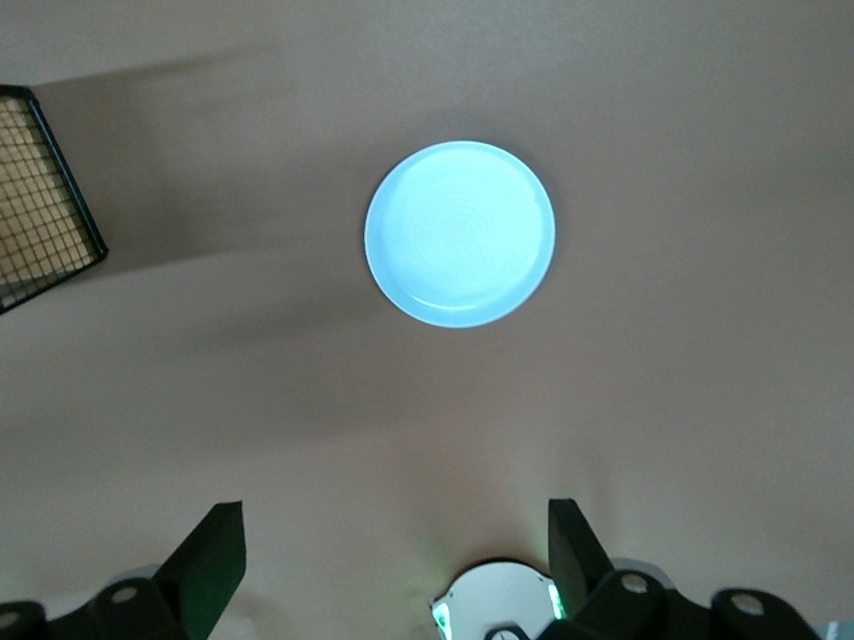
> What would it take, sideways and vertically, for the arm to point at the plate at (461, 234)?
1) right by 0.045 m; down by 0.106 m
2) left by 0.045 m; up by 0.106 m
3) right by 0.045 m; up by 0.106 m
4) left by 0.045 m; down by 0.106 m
3
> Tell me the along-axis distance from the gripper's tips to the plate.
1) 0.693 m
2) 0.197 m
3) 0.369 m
3
